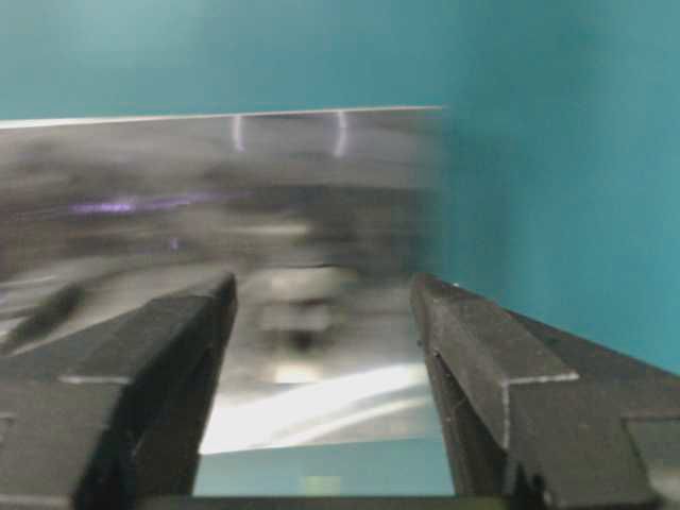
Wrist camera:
1. Depth estimate for the surface at x=626, y=145, please.
0.226 m
2. Looking at this photo, what's the depth of the surface at x=643, y=120?
0.225 m
3. I'd like the distance from the camera to the surface at x=461, y=245.
0.229 m
4. What distance is the surface at x=350, y=87 from the camera at?
0.217 m
5. what's the real distance the surface at x=633, y=34 to the surface at x=643, y=120
0.027 m
6. What distance separates the surface at x=629, y=56 from the camera?
0.221 m
7. Report the depth value at the surface at x=271, y=439.
0.210 m
8. Guess how far the surface at x=633, y=34 is from the lens.
0.220 m
